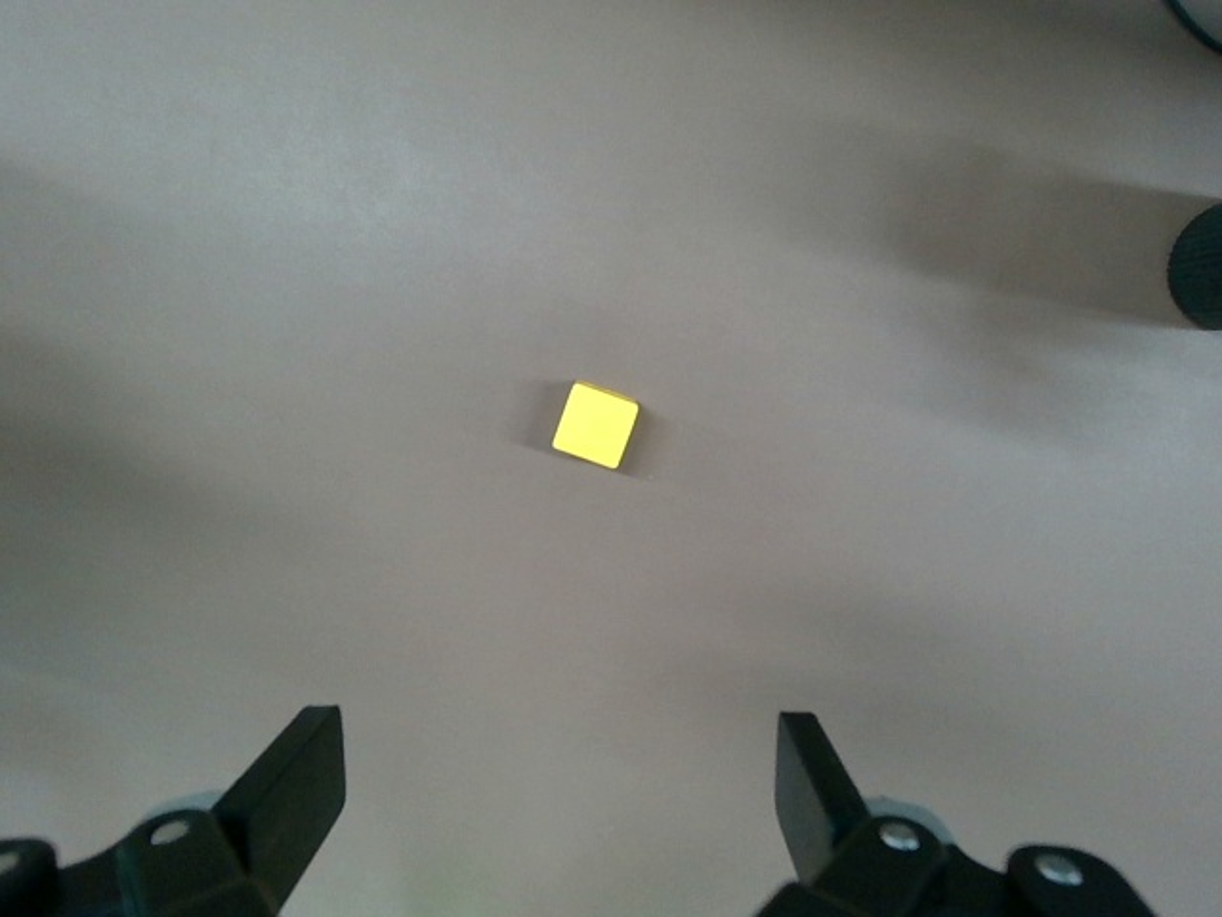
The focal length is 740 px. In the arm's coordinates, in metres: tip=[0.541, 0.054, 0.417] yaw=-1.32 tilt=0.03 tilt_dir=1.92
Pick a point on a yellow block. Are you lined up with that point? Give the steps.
Yellow block: at (596, 421)
Spot straight below the gripper: (610, 474)
Offset right in the picture ≈ -0.008 m
Offset up in the picture ≈ 0.044 m
Picture right, in the arm's axes = (cos(yaw), sin(yaw)) = (cos(-1.32), sin(-1.32)) = (0.248, -0.969)
Picture up, in the arm's axes = (-sin(yaw), cos(yaw)) = (0.969, 0.248)
Move = offset right · picture right + offset up · picture up = -0.008 · (0.248, -0.969) + 0.044 · (0.969, 0.248) = (0.041, 0.019) m
Goal = tip + move = (0.541, 0.054) + (0.041, 0.019) = (0.582, 0.073) m
Distance to move = √(0.041² + 0.019²) = 0.045 m
Lined up (within 0.02 m)? 0.045 ≥ 0.02, so no
